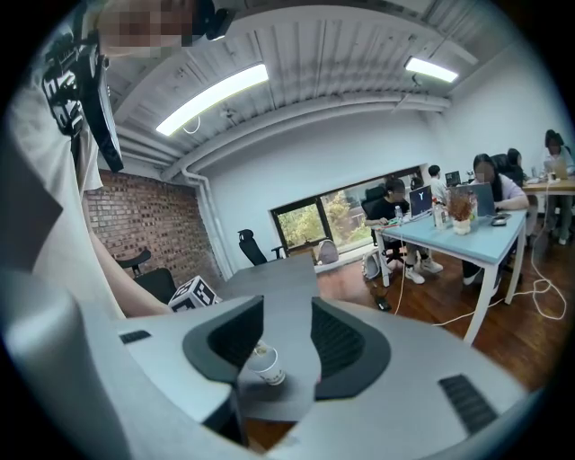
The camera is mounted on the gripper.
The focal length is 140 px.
> How far is the surface at column 326, row 287 from where the picture was taken? Give it in feet. A rough figure will do. Format: JSON
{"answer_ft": 6}
> Checking: how far is the surface at column 349, row 282 from my camera right now? Give it in feet. A rough figure will do. Format: JSON
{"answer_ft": 5}
> Estimate the camera's range to the surface at column 294, row 195. Give it in feet. A rough figure will do. Format: JSON
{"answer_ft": 7}
> I want to know how far the surface at column 252, row 239 is from the camera. Give it in feet. A rough figure will do. Format: JSON
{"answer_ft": 6}
> Am I right that the surface at column 207, row 226 is closer to the camera than the surface at column 340, row 339, or not? Format: JSON
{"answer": false}
> Give me the depth of the surface at column 297, row 105. Give it in feet. A rough figure will do. Format: JSON
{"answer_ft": 5}
> Can you estimate how far the surface at column 297, row 105 is from the surface at column 252, row 239? Give it in feet. A rough figure will do. Format: JSON
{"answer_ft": 6}
